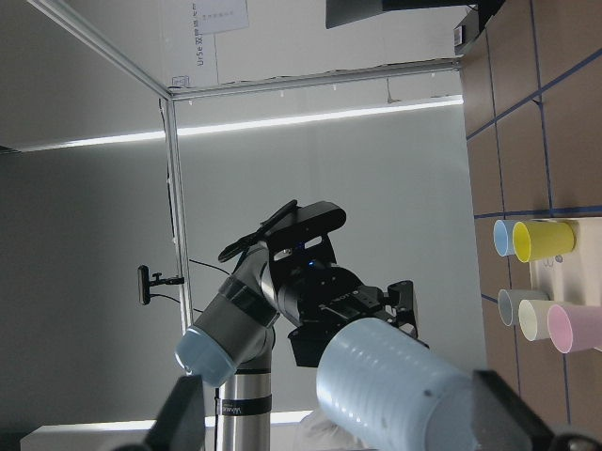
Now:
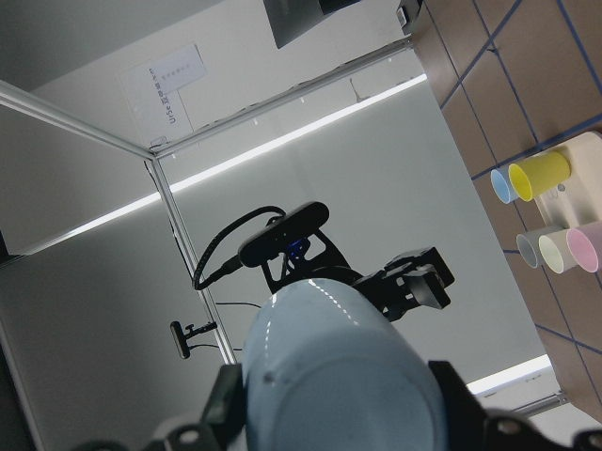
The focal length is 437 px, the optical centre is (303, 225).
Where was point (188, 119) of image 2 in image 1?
[216, 67]
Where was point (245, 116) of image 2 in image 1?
[273, 86]
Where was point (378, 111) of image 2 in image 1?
[404, 119]
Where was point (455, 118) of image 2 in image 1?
[478, 154]
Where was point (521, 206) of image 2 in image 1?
[514, 262]
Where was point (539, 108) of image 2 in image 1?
[564, 175]
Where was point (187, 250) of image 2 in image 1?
[176, 199]
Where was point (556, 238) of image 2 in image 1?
[538, 306]
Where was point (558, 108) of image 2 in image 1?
[583, 182]
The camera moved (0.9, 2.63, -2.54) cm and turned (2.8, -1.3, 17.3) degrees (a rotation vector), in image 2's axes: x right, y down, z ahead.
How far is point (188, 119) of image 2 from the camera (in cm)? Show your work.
Match in image 1: (216, 67)
Lens distortion: small
Without the rotation = (216, 67) rotated by (-2.8, 1.3, -17.3) degrees = (188, 122)
Disparity in y = 122 - 119 = 3 px, too small to triangulate
Estimated depth ≈ 281.6 cm
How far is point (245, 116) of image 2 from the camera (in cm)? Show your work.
Match in image 1: (273, 86)
Lens distortion: small
Without the rotation = (273, 86) rotated by (-2.8, 1.3, -17.3) degrees = (247, 123)
Disparity in y = 123 - 116 = 7 px, too small to triangulate
Estimated depth ≈ 147.4 cm
